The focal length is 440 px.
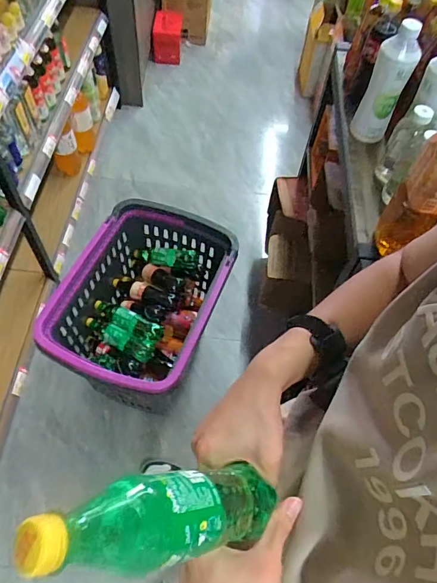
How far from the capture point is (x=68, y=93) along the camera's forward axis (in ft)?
5.55

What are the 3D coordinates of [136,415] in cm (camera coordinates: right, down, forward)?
(-28.3, 42.6, 149.4)

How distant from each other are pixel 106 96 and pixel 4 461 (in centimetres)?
180.4

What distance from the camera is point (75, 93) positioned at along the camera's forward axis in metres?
1.75

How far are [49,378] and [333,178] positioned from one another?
1201mm

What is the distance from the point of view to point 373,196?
3.659ft

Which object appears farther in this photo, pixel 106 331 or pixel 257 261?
pixel 257 261

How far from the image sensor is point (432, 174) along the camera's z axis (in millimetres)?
716

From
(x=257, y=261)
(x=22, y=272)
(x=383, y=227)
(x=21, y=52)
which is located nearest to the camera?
(x=383, y=227)

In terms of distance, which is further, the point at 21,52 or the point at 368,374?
the point at 21,52

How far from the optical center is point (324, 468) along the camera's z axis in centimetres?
39.9

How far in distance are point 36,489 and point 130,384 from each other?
20.03 inches

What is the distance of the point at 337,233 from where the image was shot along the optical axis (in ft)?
4.00

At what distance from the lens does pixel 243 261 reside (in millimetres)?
2221

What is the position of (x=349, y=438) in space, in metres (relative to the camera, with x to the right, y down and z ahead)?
(0.114, 0.127, 0.378)

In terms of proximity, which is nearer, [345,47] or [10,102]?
[10,102]

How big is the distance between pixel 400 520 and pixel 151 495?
0.18 m

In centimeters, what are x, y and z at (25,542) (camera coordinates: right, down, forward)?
(-10.2, 13.3, 23.1)

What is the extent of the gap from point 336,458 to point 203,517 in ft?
0.47

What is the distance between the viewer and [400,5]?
1.13 metres

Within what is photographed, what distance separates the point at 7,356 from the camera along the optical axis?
5.328 ft

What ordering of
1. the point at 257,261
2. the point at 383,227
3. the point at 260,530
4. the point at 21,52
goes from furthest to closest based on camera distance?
the point at 257,261 > the point at 21,52 > the point at 383,227 > the point at 260,530

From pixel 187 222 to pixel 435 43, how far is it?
2.732 feet
